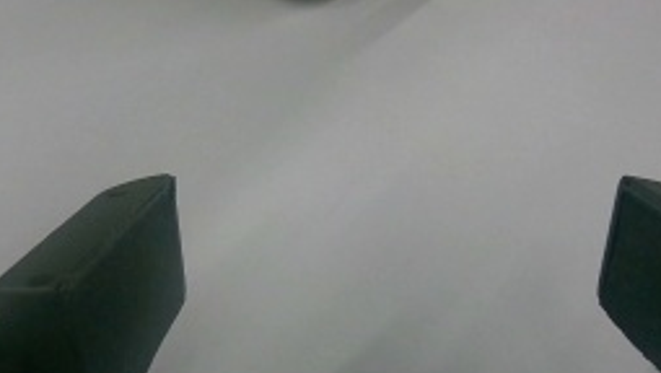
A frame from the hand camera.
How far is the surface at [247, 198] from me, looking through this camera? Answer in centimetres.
16.7
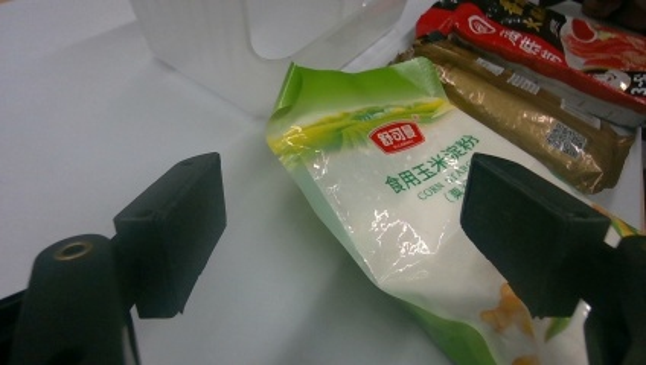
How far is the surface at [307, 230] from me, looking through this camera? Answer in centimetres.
18.1
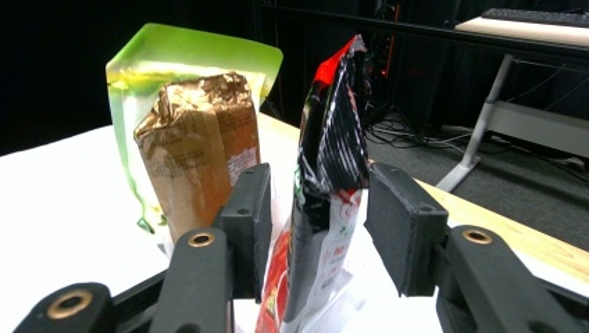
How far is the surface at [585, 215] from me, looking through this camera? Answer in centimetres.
131.9
